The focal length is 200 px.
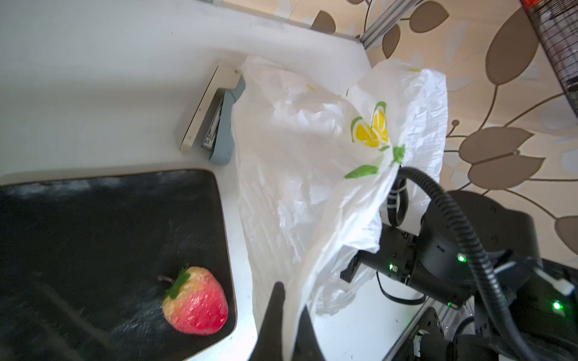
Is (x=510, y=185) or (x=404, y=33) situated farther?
(x=404, y=33)

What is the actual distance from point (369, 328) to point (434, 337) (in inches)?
5.93

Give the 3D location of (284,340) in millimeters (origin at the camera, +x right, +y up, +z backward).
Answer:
(-1, -47, -63)

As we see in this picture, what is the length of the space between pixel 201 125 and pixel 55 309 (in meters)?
0.226

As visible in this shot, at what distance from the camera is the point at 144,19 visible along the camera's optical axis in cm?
30.9

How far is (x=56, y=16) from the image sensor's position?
9.96 inches

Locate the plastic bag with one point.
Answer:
[297,194]

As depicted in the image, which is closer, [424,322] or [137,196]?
[137,196]

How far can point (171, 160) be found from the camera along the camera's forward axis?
0.278 m

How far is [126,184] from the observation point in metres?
0.231

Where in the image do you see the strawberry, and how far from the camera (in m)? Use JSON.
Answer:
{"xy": [197, 308], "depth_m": 0.207}

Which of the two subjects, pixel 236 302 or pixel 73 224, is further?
pixel 236 302

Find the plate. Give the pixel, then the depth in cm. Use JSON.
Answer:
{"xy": [93, 235], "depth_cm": 20.9}

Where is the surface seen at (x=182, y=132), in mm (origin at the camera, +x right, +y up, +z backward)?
(-156, 65, -294)

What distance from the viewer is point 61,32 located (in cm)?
25.2

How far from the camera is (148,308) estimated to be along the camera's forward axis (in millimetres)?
216

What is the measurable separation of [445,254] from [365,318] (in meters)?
0.296

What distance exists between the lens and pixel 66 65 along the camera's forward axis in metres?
0.245

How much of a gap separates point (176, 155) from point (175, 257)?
0.128 metres

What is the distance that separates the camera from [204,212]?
0.269 m
